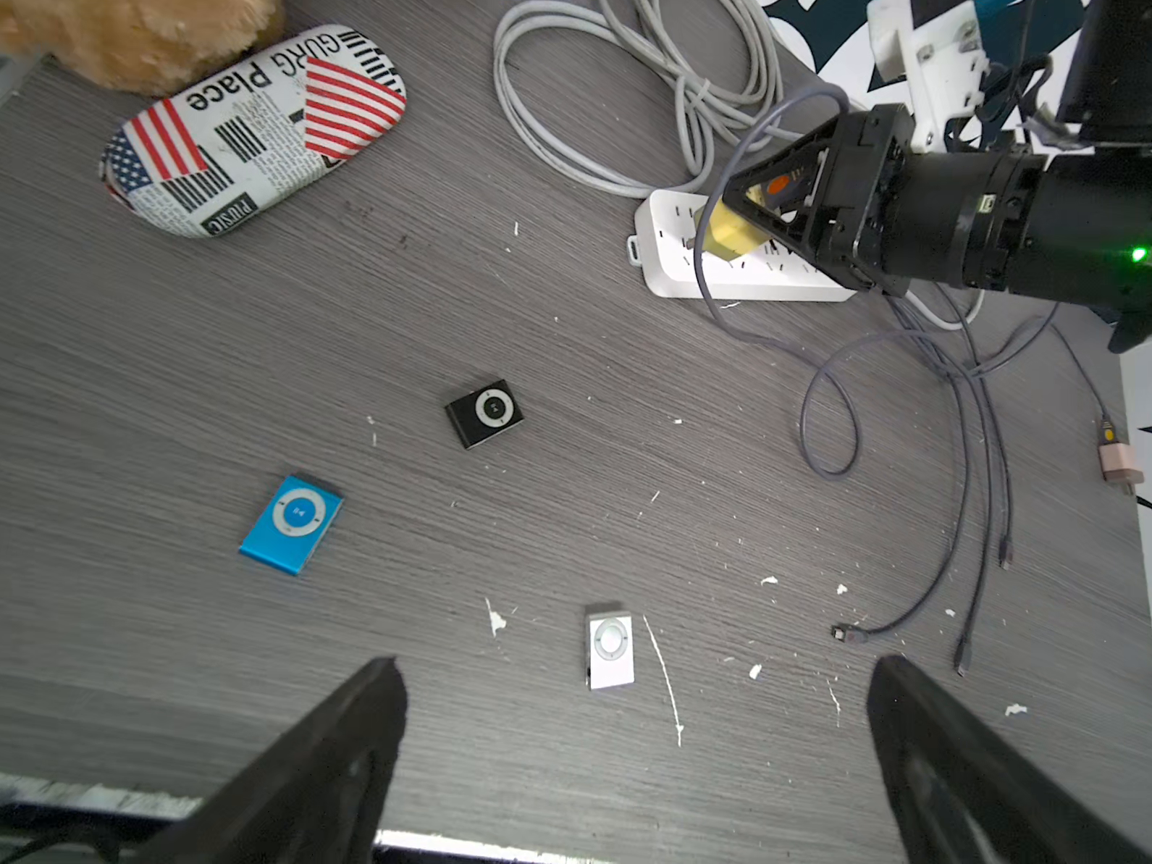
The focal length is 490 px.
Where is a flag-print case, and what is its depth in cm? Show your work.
Pixel: (250, 131)
Edges: (125, 206), (385, 55)
Span in the image = sqrt((385 - 125)^2 + (206 - 55)^2) = 301 px
Actual span: about 15.9 cm
Distance = focal length * actual span / span in the image = 490 * 15.9 / 301 = 25.9 cm
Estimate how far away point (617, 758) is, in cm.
29.6
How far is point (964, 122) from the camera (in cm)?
25.6
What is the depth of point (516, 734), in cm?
27.6
